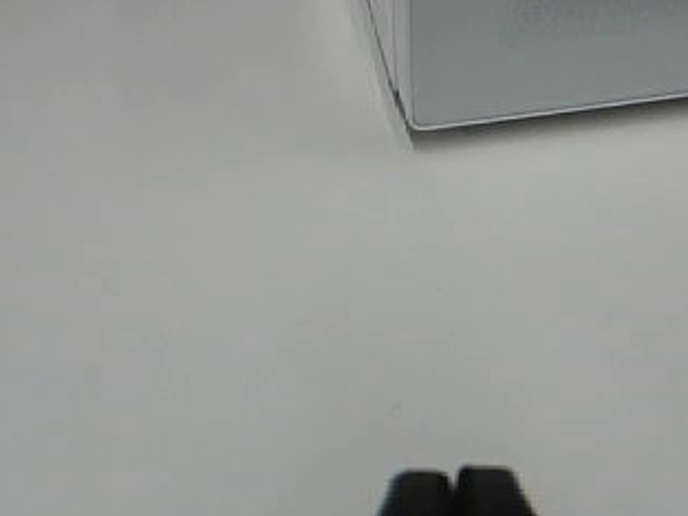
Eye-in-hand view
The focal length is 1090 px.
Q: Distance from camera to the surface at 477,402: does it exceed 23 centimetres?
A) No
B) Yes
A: B)
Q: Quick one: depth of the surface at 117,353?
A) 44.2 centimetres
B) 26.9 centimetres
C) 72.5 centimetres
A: A)
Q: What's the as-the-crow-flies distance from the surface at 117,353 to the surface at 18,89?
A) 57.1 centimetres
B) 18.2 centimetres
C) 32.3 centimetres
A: B)
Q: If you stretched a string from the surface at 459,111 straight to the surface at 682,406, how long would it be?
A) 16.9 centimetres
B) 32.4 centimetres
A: A)
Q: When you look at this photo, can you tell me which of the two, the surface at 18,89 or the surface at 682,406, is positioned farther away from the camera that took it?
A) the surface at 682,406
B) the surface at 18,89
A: B)
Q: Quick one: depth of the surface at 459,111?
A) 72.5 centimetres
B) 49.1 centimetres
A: B)
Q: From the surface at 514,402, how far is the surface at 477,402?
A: 1.4 centimetres
